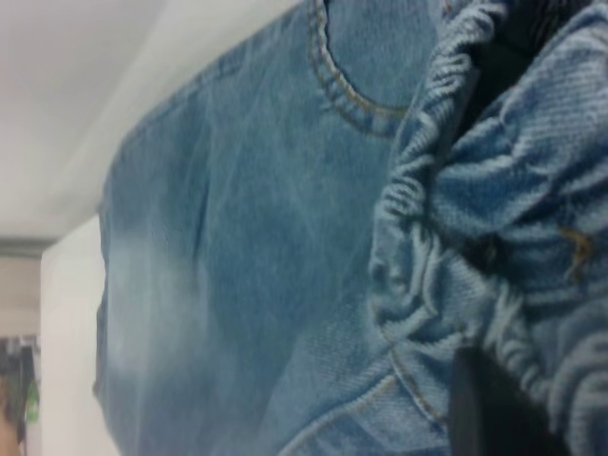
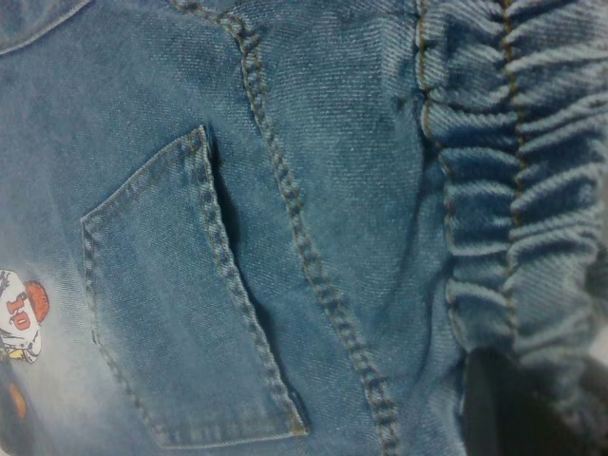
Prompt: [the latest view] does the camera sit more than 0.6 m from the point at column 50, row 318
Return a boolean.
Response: false

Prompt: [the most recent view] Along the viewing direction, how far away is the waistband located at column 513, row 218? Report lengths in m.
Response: Estimated at 0.120 m.

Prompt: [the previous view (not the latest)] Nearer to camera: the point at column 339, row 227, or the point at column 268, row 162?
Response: The point at column 339, row 227 is the nearer one.

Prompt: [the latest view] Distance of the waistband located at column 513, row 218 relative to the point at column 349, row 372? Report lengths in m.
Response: It comes to 0.078 m.

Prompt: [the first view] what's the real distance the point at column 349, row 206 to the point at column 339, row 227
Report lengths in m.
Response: Straight line: 0.010 m.

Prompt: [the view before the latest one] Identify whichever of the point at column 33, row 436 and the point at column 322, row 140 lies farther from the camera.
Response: I think the point at column 33, row 436.

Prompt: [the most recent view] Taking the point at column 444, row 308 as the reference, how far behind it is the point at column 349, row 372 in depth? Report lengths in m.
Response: Something like 0.039 m.

